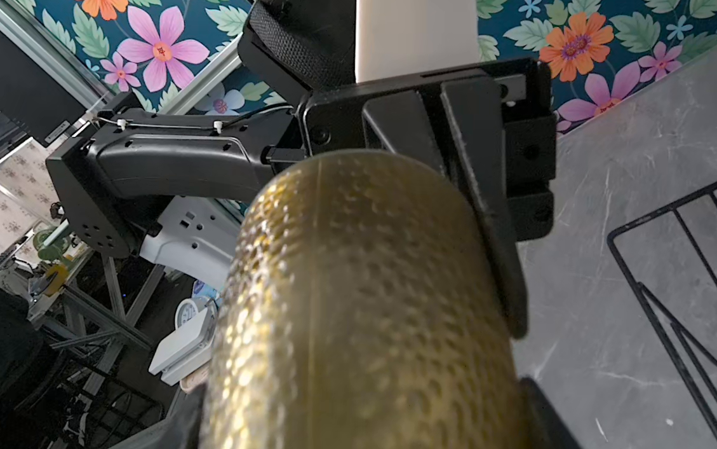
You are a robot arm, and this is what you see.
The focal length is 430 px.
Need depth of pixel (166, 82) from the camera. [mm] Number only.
681
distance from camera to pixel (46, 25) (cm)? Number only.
63.7
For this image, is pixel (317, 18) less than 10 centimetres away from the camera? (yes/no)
no
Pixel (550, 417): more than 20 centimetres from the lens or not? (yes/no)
no
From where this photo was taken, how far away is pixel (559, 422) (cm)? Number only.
8.1
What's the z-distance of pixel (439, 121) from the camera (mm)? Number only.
154
